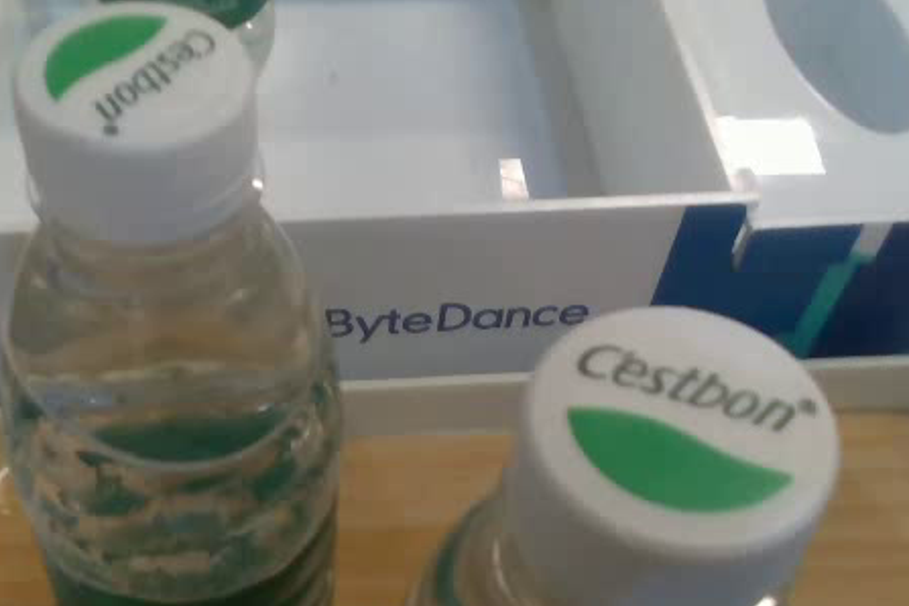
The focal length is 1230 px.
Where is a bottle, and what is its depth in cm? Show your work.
Pixel: (169, 397)
Edge pixels: (1, 381), (334, 381)
Apparent size = 334 - 1 = 333 px
True size: about 5.4 cm
Distance from the camera = focal length * true size / apparent size = 1230 * 5.4 / 333 = 19.9 cm
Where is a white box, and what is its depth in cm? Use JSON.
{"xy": [491, 151], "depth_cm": 43.2}
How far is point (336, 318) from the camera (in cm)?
33.5
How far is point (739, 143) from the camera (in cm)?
33.1
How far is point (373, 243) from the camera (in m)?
0.313
